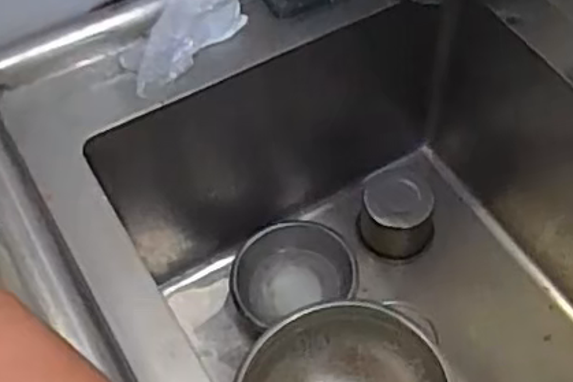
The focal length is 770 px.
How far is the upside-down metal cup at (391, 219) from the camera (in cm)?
109.0
